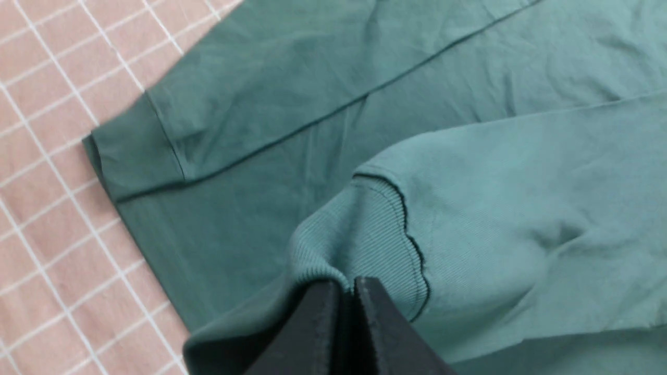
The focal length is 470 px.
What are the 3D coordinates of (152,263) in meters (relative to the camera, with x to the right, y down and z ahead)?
(-0.145, 0.056, 0.375)

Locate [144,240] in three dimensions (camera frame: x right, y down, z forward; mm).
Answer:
(-153, 38, 379)

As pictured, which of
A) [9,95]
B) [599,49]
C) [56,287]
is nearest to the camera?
[56,287]

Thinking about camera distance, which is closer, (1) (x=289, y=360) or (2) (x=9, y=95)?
(1) (x=289, y=360)

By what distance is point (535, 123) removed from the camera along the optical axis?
43.3 centimetres

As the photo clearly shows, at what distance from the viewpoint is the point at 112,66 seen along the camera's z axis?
1.385 ft

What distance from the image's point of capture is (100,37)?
42.9cm

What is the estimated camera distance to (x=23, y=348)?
0.349 meters

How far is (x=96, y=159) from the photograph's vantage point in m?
0.393

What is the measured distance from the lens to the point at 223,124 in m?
0.413

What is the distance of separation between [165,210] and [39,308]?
116mm

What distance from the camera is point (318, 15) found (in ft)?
1.475

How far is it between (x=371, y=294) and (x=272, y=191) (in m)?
0.304

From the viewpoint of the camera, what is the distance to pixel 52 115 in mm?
404

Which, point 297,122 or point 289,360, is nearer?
point 289,360

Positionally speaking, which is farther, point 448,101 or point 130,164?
point 448,101

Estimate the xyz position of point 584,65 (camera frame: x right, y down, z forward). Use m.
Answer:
(0.249, -0.128, 0.472)

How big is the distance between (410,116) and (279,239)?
0.538 feet

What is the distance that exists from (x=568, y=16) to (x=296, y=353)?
522 mm

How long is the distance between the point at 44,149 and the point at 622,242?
50.1cm

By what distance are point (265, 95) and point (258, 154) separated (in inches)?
2.25

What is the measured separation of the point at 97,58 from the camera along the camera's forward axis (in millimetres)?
423

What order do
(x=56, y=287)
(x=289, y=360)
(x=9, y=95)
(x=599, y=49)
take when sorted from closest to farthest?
(x=289, y=360) → (x=56, y=287) → (x=9, y=95) → (x=599, y=49)
